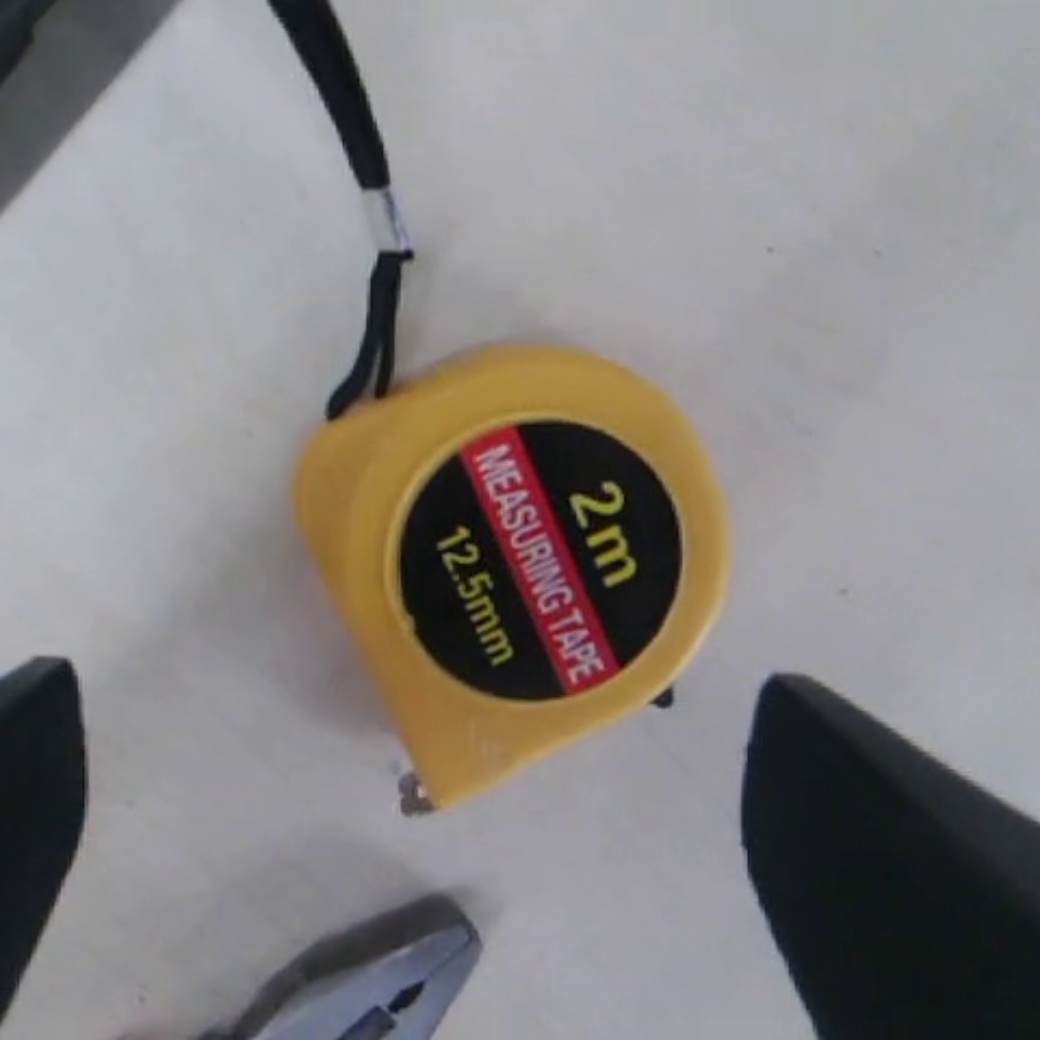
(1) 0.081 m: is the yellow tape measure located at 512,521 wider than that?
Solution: No.
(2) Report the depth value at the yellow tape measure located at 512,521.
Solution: The depth is 15.8 cm.
